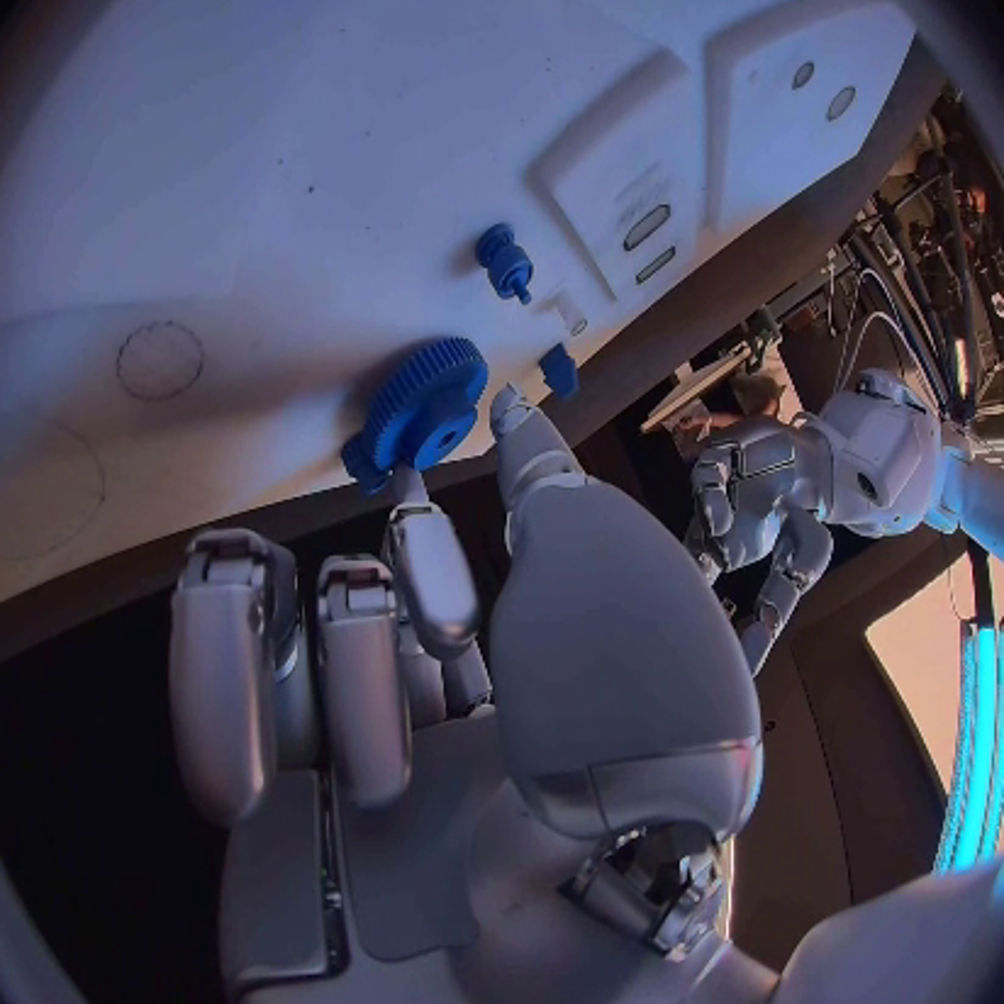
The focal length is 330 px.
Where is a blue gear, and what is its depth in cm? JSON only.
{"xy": [427, 403], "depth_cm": 12.7}
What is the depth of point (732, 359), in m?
1.157
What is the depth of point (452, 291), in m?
0.102
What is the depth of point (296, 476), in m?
0.143
